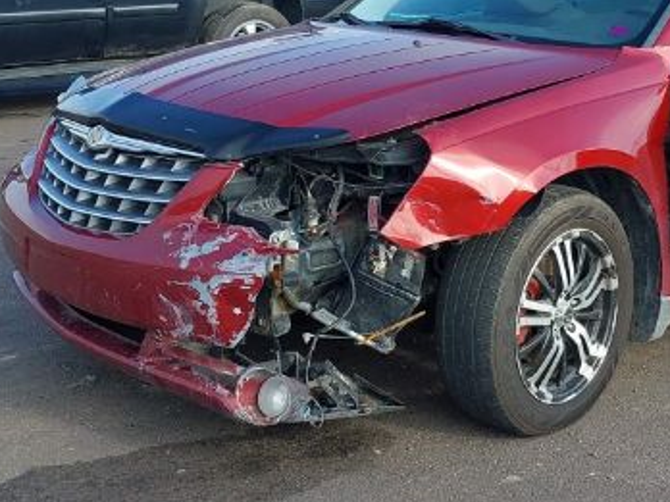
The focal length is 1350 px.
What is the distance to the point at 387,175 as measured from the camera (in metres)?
3.93

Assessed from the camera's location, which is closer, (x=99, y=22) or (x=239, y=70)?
(x=239, y=70)

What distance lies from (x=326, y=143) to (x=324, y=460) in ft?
3.21

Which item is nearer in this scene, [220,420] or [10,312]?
[220,420]

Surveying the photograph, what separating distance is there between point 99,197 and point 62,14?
555 cm

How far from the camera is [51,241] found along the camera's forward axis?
4142 mm

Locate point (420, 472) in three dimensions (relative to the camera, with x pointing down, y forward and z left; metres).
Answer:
(0.64, 3.98, -0.25)

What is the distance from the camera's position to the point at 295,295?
12.6 feet

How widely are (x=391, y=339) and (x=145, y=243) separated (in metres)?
0.77

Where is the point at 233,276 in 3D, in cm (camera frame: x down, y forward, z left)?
(7, 371, 27)

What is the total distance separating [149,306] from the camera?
12.6ft

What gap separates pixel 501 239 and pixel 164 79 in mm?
1299

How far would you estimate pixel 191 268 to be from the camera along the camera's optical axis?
374 centimetres

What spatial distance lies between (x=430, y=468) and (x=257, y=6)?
264 inches

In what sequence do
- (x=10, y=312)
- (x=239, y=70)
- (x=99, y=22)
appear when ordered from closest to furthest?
1. (x=239, y=70)
2. (x=10, y=312)
3. (x=99, y=22)

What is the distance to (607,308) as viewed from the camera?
13.9 feet

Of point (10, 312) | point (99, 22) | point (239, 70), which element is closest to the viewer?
point (239, 70)

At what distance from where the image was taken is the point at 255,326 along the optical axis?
12.7 ft

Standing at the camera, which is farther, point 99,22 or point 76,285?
point 99,22

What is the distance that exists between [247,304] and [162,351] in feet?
1.12

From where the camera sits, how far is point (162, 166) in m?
3.98

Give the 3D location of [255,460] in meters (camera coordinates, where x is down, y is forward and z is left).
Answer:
(0.62, 4.06, 0.23)

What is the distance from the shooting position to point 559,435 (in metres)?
4.21
